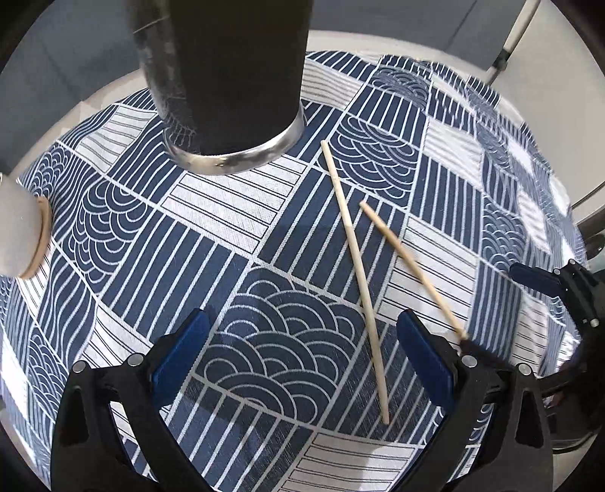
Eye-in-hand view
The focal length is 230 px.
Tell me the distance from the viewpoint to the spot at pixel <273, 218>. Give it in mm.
Around 138 millimetres.

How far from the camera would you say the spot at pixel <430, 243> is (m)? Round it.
Around 0.15 metres.

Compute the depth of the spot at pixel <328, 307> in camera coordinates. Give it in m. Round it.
Around 0.12 metres.

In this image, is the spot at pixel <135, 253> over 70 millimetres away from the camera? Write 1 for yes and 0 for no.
1

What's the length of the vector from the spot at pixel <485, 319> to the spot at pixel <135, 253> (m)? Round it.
Around 0.25 metres.

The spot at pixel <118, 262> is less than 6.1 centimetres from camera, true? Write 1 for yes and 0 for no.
0

